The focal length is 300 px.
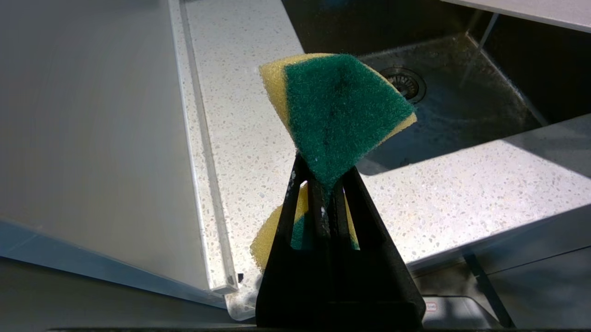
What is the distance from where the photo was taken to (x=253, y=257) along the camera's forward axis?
0.989 feet

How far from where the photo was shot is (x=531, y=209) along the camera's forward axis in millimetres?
311

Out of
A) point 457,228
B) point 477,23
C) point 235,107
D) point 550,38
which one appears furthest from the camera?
point 477,23

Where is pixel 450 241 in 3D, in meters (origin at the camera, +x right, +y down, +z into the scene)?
(0.154, 0.071, 0.297)

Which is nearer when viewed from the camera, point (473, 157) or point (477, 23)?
point (473, 157)

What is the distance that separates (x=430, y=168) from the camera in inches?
13.23

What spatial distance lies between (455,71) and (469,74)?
33 mm

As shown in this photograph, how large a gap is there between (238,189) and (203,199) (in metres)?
0.039

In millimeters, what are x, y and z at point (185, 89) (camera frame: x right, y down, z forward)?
(-149, -110, 405)

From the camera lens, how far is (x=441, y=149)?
0.599m

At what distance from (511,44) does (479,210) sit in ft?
1.861

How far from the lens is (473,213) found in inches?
12.23

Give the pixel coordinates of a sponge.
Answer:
(341,111)

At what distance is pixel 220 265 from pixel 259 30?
0.371 metres

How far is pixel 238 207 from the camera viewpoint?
1.075 feet

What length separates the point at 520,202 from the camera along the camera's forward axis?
315 millimetres

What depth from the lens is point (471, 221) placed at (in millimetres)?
307

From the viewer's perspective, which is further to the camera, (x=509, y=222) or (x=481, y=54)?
(x=481, y=54)
